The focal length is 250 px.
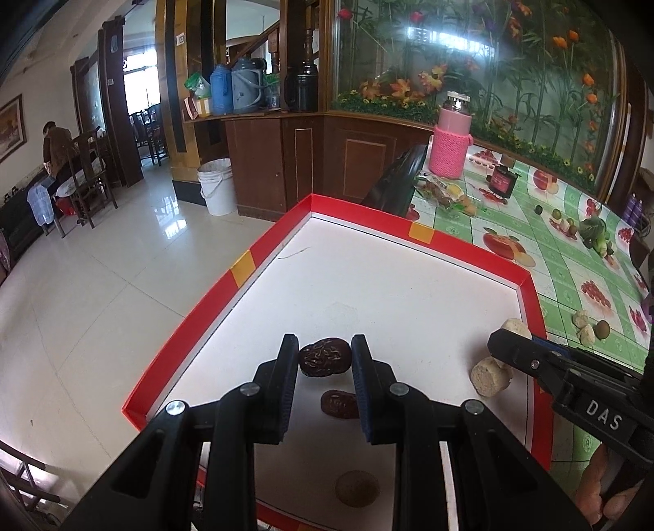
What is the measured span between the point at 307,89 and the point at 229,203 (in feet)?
3.229

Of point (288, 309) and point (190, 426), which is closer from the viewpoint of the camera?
point (190, 426)

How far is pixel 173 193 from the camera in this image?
2074 mm

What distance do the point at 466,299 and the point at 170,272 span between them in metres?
1.508

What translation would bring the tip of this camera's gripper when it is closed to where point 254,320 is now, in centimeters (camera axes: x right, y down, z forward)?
(-5.2, -0.2, 4.8)

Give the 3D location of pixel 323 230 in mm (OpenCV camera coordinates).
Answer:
(-2, -48, 261)

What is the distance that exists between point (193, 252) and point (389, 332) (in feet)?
5.041

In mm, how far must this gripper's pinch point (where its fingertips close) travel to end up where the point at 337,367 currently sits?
16

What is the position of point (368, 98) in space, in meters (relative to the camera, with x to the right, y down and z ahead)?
(0.239, -0.964, 1.103)

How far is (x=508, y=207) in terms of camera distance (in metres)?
0.386

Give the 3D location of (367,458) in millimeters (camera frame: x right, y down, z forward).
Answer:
(25, 104, 115)

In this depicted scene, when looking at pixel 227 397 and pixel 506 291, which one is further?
pixel 506 291

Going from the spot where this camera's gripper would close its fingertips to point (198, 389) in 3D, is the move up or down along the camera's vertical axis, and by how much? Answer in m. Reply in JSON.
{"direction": "down", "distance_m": 0.038}

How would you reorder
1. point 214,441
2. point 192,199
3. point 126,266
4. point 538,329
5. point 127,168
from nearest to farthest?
point 214,441
point 538,329
point 126,266
point 192,199
point 127,168

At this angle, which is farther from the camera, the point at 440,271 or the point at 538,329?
the point at 440,271

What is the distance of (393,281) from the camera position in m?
0.216

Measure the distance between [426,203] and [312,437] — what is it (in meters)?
0.355

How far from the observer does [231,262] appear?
1371 mm

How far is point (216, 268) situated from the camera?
52.35 inches

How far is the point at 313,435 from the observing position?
0.409ft

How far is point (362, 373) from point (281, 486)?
88 millimetres

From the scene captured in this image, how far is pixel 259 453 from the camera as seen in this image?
11.4cm

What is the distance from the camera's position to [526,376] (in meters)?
0.148

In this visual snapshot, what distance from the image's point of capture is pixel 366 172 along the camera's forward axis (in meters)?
1.348

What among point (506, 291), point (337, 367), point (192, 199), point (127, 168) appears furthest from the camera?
point (127, 168)

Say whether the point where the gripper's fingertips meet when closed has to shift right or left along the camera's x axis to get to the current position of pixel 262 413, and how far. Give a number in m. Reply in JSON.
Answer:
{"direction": "left", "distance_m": 0.020}

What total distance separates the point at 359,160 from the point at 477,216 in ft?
3.688
